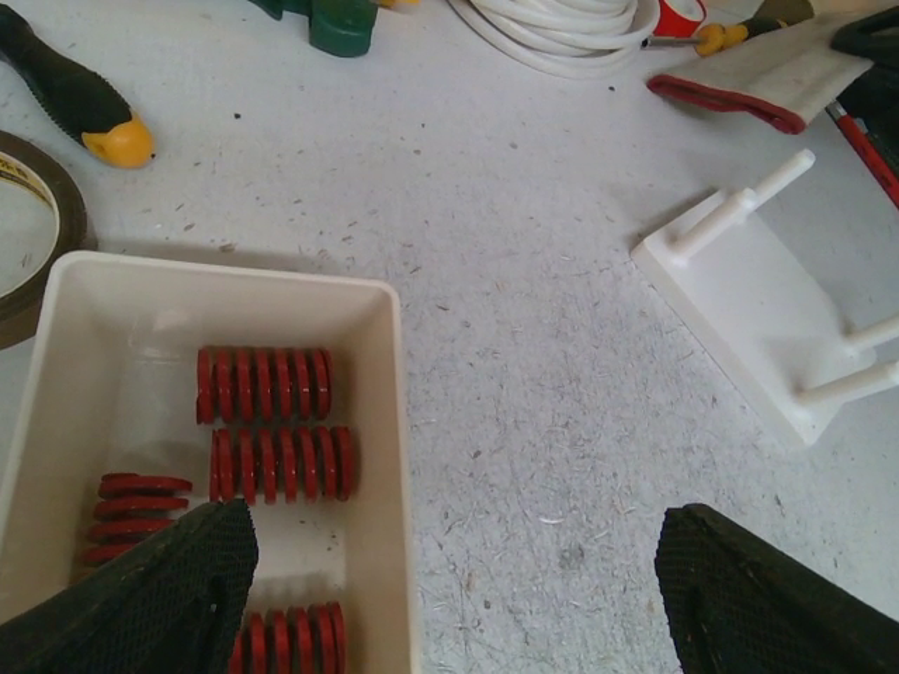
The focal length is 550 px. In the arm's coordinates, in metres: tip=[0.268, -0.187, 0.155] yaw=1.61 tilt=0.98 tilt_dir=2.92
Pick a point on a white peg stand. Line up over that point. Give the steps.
White peg stand: pixel (745, 295)
Where the gripper would land: (335, 588)
Gap right in the picture: about 0.261 m
Gap up in the picture: about 0.192 m
Picture right, in the arm's axes = (cos(yaw), sin(yaw)) = (cos(1.61), sin(1.61)) = (-0.039, 0.999)
Picture up, in the arm's axes = (-sin(yaw), cos(yaw)) = (-0.999, -0.039)
Move = gap right * picture right + gap up * picture up = 0.261 * (-0.039, 0.999) + 0.192 * (-0.999, -0.039) = (-0.202, 0.253) m
Target = tip + move = (0.268, -0.187) + (-0.202, 0.253) = (0.066, 0.066) m
Length of the move = sqrt((-0.202)^2 + 0.253^2) = 0.324 m
Already lined up (within 0.02 m)? 0.324 >= 0.02, so no
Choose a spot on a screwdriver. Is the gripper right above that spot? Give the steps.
Screwdriver: pixel (73, 94)
Where the gripper would land: (335, 588)
Gap right in the picture: about -0.142 m
Gap up in the picture: about 0.194 m
Picture right, in the arm's axes = (cos(yaw), sin(yaw)) = (cos(1.61), sin(1.61)) = (-0.039, 0.999)
Picture up, in the arm's axes = (-sin(yaw), cos(yaw)) = (-0.999, -0.039)
Move = gap right * picture right + gap up * picture up = -0.142 * (-0.039, 0.999) + 0.194 * (-0.999, -0.039) = (-0.188, -0.149) m
Target = tip + move = (0.268, -0.187) + (-0.188, -0.149) = (0.080, -0.336) m
Length of the move = sqrt((-0.188)^2 + (-0.149)^2) = 0.240 m
Lined up (within 0.02 m)? 0.240 >= 0.02, so no
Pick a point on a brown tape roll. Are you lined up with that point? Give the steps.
Brown tape roll: pixel (25, 169)
Where the gripper would land: (335, 588)
Gap right in the picture: about -0.149 m
Gap up in the picture: about 0.155 m
Picture right, in the arm's axes = (cos(yaw), sin(yaw)) = (cos(1.61), sin(1.61)) = (-0.039, 0.999)
Picture up, in the arm's axes = (-sin(yaw), cos(yaw)) = (-0.999, -0.039)
Move = gap right * picture right + gap up * picture up = -0.149 * (-0.039, 0.999) + 0.155 * (-0.999, -0.039) = (-0.149, -0.155) m
Target = tip + move = (0.268, -0.187) + (-0.149, -0.155) = (0.119, -0.342) m
Length of the move = sqrt((-0.149)^2 + (-0.155)^2) = 0.215 m
Lined up (within 0.02 m)? 0.215 >= 0.02, so no
